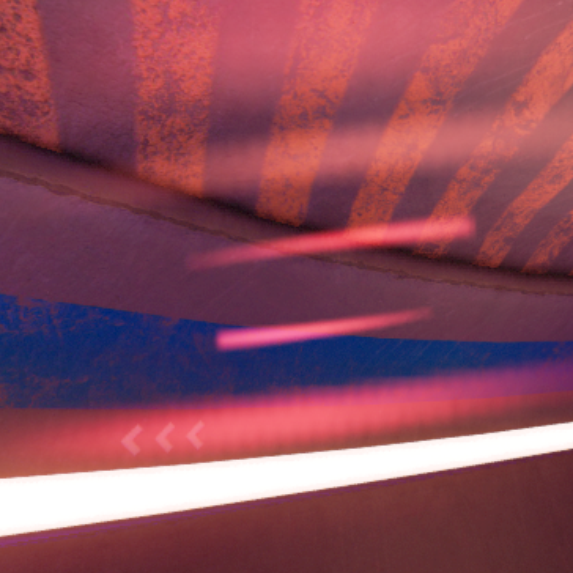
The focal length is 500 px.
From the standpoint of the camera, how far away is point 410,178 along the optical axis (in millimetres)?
7968

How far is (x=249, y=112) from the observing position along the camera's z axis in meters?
6.29

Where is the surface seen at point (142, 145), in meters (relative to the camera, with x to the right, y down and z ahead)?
(-1.71, -1.70, 6.27)

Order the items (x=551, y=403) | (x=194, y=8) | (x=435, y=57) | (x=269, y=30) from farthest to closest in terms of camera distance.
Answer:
(x=551, y=403)
(x=435, y=57)
(x=269, y=30)
(x=194, y=8)

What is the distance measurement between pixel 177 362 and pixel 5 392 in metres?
2.34

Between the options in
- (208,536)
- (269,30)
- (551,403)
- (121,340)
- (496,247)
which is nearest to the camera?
(269,30)

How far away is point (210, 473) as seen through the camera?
9.11m

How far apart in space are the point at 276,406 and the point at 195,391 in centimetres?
166

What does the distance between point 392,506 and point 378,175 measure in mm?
7014

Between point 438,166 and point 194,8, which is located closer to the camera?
point 194,8

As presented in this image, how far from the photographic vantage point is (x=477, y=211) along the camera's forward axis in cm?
913

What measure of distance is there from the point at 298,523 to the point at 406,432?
3.28 m

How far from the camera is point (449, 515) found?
36.4 feet

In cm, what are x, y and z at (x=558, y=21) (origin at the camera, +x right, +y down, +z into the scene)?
(326, -317, 579)

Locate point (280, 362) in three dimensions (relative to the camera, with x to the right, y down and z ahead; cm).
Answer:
(-6, 141, 931)

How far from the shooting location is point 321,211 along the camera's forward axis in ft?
26.4

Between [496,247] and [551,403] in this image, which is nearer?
[496,247]

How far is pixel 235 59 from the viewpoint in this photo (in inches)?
222

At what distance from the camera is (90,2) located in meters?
4.88

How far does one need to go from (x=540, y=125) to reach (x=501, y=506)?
9.12 metres

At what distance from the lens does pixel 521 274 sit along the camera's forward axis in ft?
36.5

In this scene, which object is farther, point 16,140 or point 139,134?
point 139,134

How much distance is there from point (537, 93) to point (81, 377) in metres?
7.57
